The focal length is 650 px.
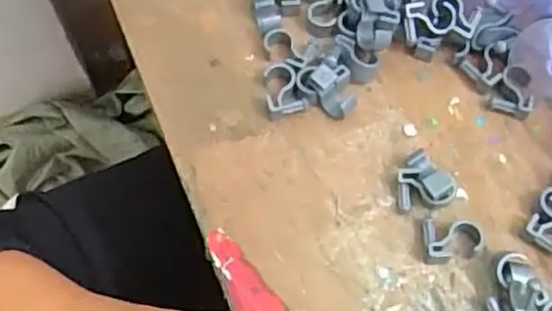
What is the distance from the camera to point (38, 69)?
0.90 meters

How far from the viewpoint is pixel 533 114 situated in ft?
1.02

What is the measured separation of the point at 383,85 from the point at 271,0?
0.07 m

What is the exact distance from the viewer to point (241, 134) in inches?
11.90

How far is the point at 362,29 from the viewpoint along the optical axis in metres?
0.31

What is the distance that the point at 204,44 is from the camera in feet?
1.04

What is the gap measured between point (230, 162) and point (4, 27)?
2.072 feet

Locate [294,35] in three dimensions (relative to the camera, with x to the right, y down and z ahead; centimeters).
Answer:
(0.9, -6.0, 32.4)

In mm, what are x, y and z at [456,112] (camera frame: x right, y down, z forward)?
(87, -21, 310)

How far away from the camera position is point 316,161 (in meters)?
0.30

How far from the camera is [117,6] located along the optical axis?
13.14 inches

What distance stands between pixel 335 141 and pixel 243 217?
5.7 cm

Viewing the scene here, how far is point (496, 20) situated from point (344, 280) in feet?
0.48

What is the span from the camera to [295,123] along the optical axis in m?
0.30

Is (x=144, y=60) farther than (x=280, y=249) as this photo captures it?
Yes

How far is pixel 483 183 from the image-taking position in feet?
0.97

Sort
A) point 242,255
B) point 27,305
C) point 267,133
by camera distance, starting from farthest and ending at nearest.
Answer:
1. point 267,133
2. point 242,255
3. point 27,305

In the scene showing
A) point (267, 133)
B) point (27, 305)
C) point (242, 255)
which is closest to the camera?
point (27, 305)

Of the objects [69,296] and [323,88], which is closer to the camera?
[69,296]

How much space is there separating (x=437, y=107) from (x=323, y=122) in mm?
56

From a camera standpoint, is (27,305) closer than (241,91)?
Yes

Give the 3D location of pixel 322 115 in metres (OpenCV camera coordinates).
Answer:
(0.022, -0.019, 0.307)

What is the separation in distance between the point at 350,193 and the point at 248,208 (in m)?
0.05
